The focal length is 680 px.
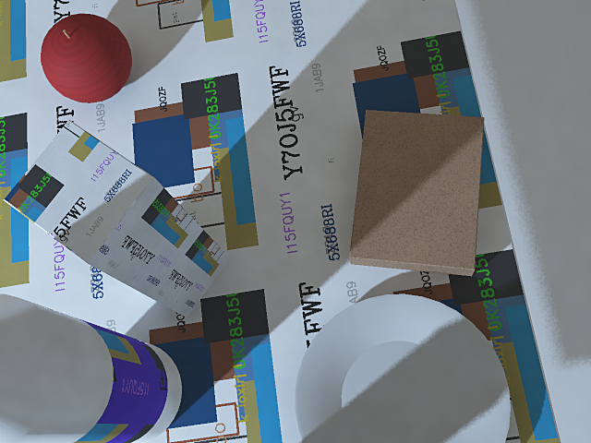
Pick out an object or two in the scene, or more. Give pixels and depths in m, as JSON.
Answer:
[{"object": "box", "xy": [418, 192], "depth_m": 0.592}]

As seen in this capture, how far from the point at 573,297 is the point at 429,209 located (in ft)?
2.593

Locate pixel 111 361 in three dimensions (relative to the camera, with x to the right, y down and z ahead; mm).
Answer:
(-121, 92, 450)

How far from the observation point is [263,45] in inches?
26.91

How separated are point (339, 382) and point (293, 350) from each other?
1.93 inches

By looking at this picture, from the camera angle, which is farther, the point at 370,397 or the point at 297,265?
the point at 297,265

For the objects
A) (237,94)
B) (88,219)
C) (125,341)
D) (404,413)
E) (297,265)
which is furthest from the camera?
(237,94)

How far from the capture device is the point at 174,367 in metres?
0.592

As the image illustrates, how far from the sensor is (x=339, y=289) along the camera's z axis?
23.72 inches

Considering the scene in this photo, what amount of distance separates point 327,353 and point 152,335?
0.159 metres

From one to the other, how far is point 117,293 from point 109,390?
196 millimetres

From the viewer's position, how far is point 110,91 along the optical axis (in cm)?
65.2

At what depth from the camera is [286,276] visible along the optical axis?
61.2 centimetres

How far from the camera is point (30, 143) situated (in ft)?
2.253

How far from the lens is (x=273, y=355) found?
1.946 ft

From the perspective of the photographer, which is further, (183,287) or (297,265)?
(297,265)

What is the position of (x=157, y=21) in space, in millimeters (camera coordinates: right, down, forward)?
(-143, -207, 709)

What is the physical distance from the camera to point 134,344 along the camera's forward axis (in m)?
0.523
